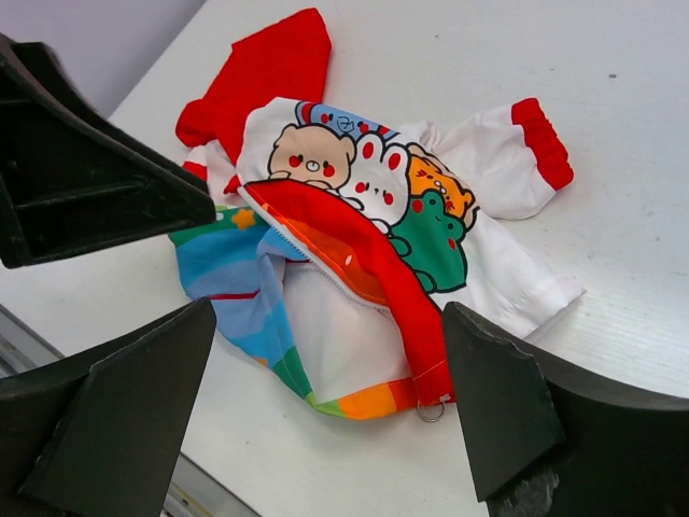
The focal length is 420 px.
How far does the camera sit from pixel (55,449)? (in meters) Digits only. 0.069
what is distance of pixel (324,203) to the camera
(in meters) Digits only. 0.358
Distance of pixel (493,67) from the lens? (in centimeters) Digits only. 45.1
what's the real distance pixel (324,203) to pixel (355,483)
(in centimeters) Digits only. 21.9
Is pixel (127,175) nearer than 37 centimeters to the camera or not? Yes.
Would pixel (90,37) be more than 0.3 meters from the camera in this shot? Yes.
